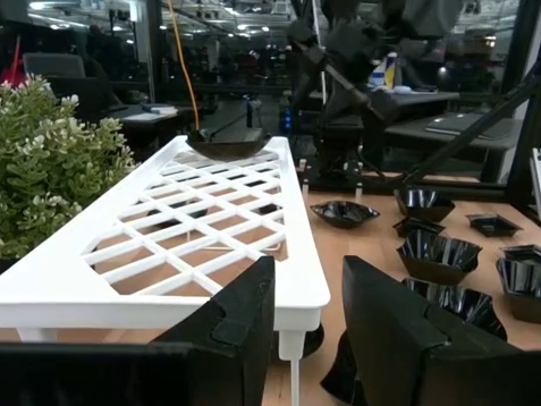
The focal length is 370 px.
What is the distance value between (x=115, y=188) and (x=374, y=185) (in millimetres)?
574

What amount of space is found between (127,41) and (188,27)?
53.1 centimetres

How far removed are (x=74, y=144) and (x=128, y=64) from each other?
3273 mm

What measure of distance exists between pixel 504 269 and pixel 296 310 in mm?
368

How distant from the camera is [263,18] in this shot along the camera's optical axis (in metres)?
3.136

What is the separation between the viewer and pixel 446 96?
1500 mm

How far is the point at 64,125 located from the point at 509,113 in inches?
27.94

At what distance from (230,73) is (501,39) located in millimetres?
2148

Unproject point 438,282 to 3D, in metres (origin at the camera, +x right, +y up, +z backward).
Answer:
(0.193, -0.092, -0.416)

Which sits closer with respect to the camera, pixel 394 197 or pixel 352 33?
pixel 352 33

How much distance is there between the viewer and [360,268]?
9.5cm

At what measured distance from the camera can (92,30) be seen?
3095 mm

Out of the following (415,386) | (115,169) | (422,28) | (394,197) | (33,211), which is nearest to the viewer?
(415,386)

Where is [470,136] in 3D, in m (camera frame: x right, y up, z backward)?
(0.380, 0.126, -0.690)

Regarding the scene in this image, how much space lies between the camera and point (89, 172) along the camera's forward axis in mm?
294

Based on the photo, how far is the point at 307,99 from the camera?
1.747 ft

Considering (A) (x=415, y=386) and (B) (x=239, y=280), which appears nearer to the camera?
(A) (x=415, y=386)

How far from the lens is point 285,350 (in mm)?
149

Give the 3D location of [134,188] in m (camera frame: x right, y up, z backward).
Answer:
(-0.105, 0.011, -0.285)

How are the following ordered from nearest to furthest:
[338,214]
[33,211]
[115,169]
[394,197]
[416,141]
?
[33,211] → [115,169] → [338,214] → [394,197] → [416,141]

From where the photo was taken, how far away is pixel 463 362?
0.161ft

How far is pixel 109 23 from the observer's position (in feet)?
10.157

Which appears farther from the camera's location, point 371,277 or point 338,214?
point 338,214
